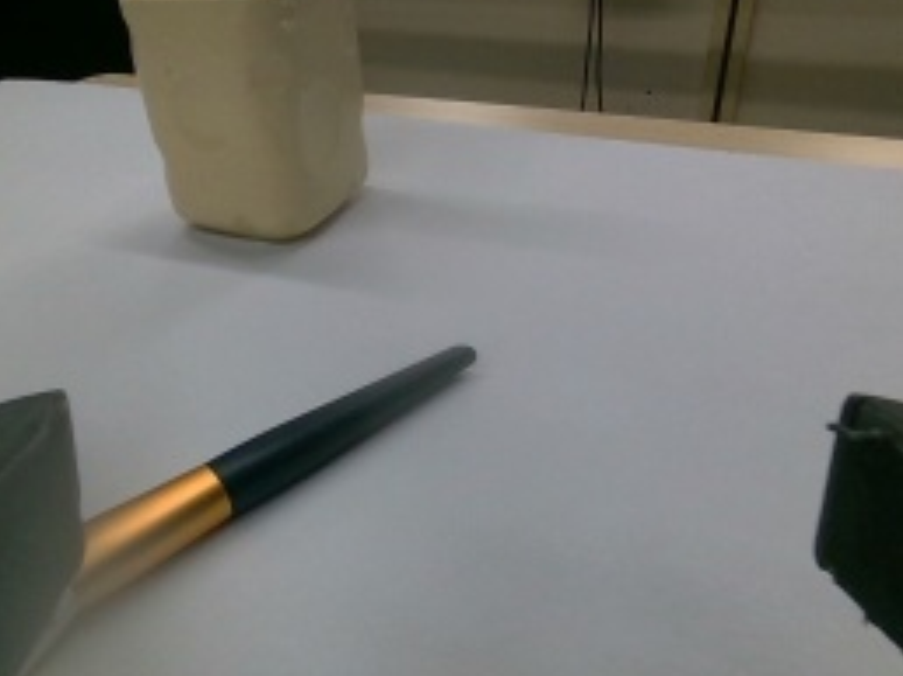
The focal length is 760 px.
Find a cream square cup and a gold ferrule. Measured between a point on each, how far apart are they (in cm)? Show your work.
Cream square cup: pixel (239, 43), depth ≈ 29.8 cm
Gold ferrule: pixel (152, 523), depth ≈ 20.2 cm
Offset across the image ≈ 16.8 cm
Depth offset = 29.8 − 20.2 = 9.6 cm
Distance = √(offset across the image² + depth offset²) = √(16.8² + 9.6²) = 19.3 cm
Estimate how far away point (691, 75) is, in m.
1.364
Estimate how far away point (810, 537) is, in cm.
19.4
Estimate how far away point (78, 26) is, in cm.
109.5
